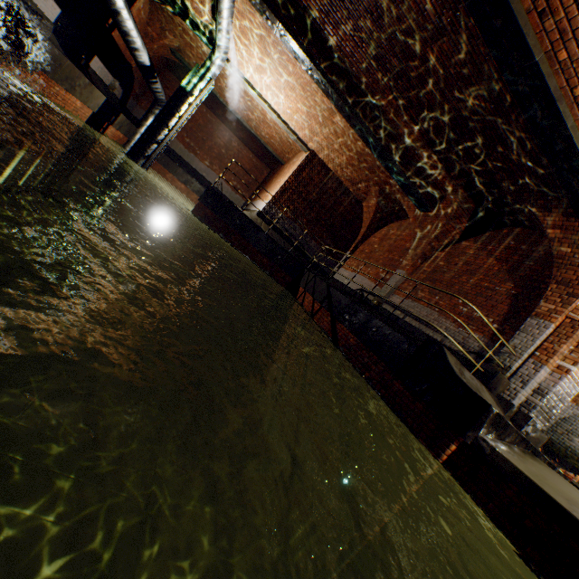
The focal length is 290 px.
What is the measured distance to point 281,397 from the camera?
321 inches

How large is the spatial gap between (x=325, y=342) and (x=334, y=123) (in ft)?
26.7

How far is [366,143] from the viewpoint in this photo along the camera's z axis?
9430mm

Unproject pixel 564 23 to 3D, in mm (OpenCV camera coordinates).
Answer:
(3747, -3624, 3938)

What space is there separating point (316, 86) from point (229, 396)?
33.7ft

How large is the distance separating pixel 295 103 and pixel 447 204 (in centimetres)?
705

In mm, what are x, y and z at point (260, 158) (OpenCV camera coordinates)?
(-2233, -9927, 21984)

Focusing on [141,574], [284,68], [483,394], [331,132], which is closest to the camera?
[141,574]

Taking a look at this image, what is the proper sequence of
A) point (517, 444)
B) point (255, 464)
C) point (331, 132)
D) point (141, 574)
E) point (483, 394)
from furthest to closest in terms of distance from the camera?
point (331, 132)
point (255, 464)
point (483, 394)
point (517, 444)
point (141, 574)

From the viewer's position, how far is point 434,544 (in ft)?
12.7

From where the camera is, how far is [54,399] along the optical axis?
5668 mm

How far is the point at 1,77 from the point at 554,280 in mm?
13320

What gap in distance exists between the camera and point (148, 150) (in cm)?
1176

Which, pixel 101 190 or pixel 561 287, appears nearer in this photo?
pixel 561 287

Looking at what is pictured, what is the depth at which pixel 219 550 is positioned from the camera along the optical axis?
15.9 feet

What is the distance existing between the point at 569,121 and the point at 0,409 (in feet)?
34.5

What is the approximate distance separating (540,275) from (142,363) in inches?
428

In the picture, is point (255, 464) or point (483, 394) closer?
point (483, 394)

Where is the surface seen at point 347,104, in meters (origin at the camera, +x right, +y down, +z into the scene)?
(1.73, -5.48, 8.57)

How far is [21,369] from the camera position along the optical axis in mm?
5699

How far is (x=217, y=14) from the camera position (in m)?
8.92

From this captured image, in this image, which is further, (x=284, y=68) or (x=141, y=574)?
(x=284, y=68)

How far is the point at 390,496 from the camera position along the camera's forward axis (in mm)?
4473
